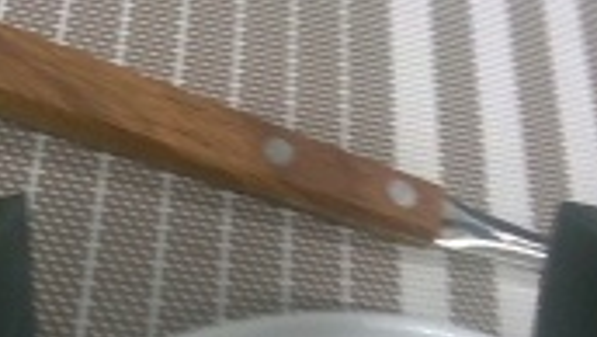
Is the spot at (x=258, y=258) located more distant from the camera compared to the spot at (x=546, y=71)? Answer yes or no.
no
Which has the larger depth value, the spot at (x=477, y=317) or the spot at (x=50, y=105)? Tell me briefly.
My answer is the spot at (x=477, y=317).
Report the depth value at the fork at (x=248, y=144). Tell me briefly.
Roughly 14.5 cm.
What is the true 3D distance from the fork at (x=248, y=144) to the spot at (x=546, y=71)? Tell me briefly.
Just about 9.2 cm.
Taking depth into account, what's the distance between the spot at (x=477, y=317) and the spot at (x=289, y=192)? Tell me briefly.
That's roughly 4.8 cm.
